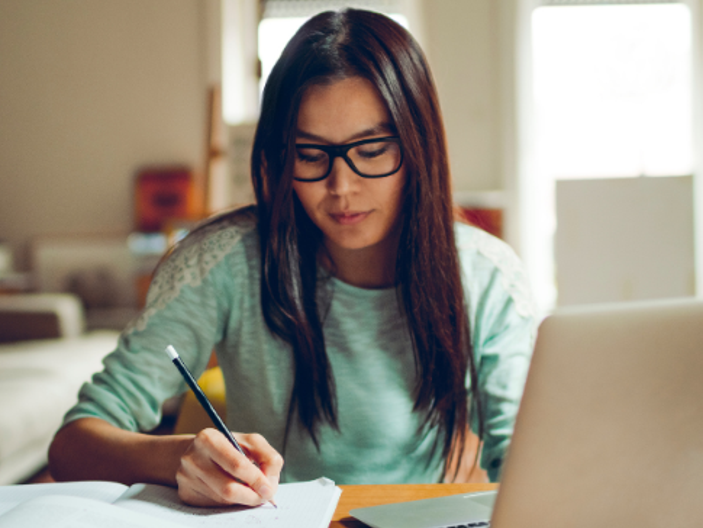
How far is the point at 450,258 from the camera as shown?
1.31 meters

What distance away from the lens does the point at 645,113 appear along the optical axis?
4860 millimetres

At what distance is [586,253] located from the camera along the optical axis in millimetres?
2589

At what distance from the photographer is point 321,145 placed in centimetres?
119

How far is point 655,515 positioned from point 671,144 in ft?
14.6

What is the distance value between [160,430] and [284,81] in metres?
2.51

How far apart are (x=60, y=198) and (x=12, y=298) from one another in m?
0.86

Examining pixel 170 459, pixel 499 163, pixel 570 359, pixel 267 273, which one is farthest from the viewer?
pixel 499 163

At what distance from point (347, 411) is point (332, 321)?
134 millimetres

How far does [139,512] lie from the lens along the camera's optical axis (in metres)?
0.77

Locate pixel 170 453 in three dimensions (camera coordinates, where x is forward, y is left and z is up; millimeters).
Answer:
(967, 194, -202)

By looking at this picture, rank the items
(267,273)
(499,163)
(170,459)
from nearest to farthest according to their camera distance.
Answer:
(170,459) → (267,273) → (499,163)

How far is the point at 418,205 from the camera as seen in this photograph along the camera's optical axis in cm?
128

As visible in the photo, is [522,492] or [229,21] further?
[229,21]

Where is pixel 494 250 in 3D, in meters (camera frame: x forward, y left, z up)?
(1.41, -0.22, 0.02)

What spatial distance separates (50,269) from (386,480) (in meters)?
3.71

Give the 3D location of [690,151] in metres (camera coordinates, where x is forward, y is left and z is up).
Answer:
(4.84, -1.75, 0.58)

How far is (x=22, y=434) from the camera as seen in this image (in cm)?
286

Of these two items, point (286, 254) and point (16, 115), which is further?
point (16, 115)

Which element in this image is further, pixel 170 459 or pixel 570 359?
pixel 170 459

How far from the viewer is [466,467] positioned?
1.35m

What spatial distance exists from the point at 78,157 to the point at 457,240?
3760 mm

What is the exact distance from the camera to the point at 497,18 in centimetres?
459
